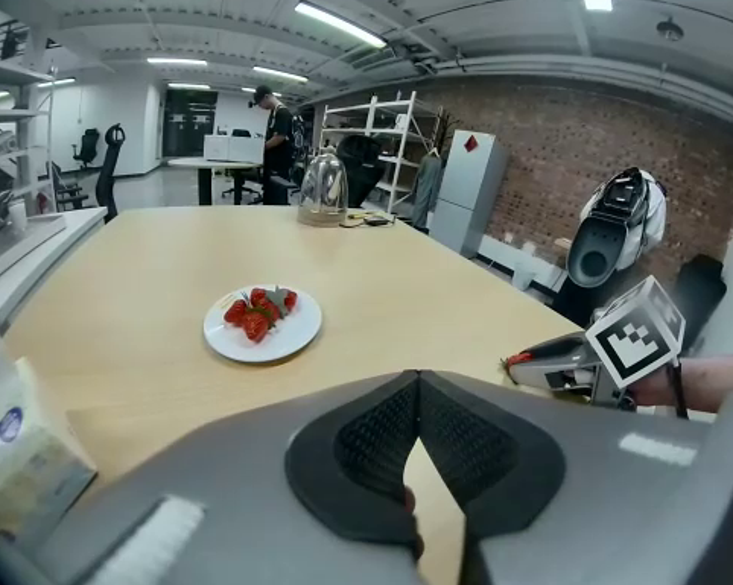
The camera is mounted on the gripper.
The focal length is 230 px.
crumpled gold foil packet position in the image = not in view
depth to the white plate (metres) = 0.27
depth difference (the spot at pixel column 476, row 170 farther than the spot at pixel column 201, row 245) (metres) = 1.53
